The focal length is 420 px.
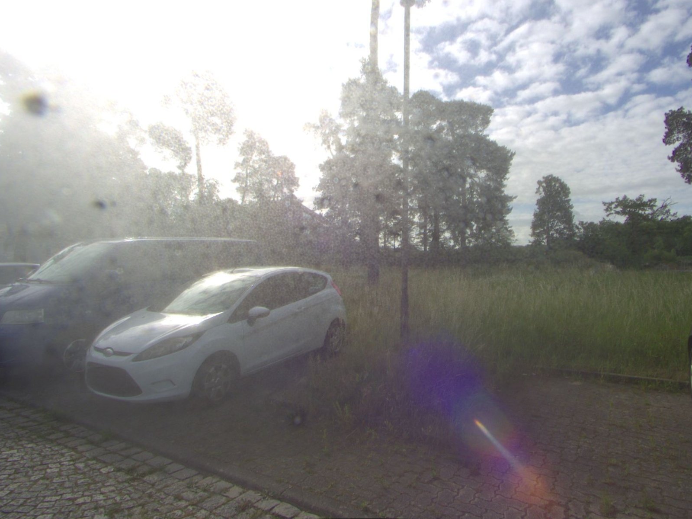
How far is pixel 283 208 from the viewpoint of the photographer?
222ft

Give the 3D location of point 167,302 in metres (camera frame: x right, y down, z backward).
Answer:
(-2.43, 0.56, -5.86)

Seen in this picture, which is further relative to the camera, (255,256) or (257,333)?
(255,256)

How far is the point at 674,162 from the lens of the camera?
3743 centimetres

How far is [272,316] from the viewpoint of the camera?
556 centimetres

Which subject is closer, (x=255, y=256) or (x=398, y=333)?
(x=398, y=333)

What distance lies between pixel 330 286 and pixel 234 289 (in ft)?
5.03

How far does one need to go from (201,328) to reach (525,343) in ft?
15.9

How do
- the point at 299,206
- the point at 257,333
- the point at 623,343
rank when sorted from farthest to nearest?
the point at 299,206 → the point at 623,343 → the point at 257,333

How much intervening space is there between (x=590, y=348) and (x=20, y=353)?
303 inches

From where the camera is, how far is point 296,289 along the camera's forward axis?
6306 mm

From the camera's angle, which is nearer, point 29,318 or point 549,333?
point 29,318

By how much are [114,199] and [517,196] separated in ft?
132

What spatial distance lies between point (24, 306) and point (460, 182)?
5441 cm

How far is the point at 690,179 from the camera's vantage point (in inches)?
1439

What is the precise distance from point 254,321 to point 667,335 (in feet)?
19.8

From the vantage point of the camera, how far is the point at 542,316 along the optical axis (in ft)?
22.9

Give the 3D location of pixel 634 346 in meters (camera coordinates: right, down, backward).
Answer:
(4.20, 1.22, -6.02)

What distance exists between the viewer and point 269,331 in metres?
5.47

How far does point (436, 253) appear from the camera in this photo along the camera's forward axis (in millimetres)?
53176

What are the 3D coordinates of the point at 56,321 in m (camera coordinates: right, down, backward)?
(-3.78, 0.78, -5.67)

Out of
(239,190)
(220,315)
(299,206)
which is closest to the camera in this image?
(220,315)

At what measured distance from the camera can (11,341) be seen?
5369 mm
